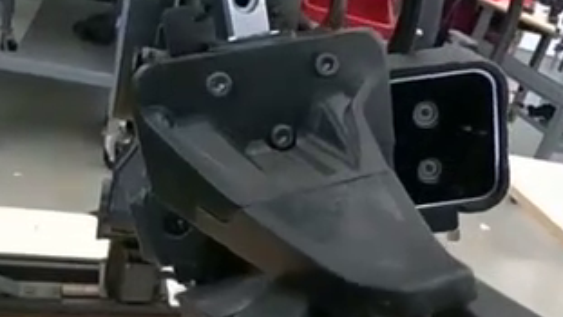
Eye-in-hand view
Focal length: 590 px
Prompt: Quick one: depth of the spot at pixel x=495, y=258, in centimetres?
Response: 273.8

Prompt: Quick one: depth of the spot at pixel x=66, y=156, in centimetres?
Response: 239.8

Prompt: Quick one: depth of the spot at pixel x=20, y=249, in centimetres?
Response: 62.7

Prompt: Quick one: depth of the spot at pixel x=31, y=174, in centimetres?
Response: 220.6

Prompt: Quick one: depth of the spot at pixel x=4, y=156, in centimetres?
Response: 227.7

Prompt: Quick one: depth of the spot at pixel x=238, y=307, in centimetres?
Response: 13.0

